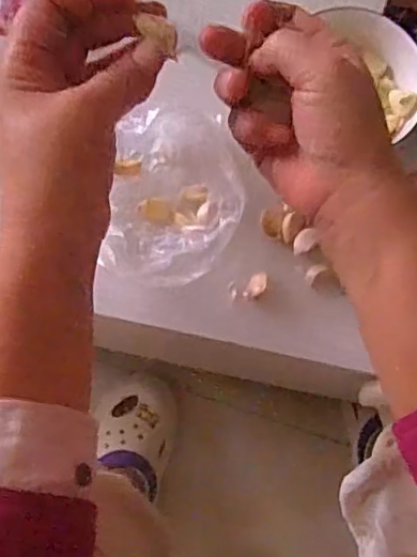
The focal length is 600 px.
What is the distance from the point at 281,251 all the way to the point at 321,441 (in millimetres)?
356

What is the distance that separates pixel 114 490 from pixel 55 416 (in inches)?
5.94

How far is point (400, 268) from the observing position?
1.036 feet

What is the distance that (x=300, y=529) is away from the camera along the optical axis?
2.475 ft

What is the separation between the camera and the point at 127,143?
21.93 inches

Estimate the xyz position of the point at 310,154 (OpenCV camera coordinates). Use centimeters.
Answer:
(5.7, -6.6, 33.9)

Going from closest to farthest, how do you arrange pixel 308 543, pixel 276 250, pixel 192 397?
pixel 276 250, pixel 308 543, pixel 192 397

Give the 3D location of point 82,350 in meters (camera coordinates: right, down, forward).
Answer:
(-0.071, 0.042, 0.346)

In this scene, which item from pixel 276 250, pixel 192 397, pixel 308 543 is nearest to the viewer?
pixel 276 250

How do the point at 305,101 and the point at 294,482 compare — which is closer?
the point at 305,101

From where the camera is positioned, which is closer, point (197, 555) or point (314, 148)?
point (314, 148)

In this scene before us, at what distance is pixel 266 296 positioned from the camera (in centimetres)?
52.8

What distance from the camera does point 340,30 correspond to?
535 millimetres

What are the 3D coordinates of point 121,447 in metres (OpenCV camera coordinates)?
(-0.116, 0.228, 0.789)

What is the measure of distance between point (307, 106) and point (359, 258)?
3.34 inches

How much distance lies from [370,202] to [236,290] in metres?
0.226

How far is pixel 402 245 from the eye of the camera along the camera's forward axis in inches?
12.35

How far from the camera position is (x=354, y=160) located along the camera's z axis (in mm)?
320

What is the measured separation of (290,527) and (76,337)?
1.789 feet

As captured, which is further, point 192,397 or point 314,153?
point 192,397

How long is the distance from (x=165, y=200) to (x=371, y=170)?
0.865ft

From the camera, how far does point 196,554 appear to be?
0.769 m

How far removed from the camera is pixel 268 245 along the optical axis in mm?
537
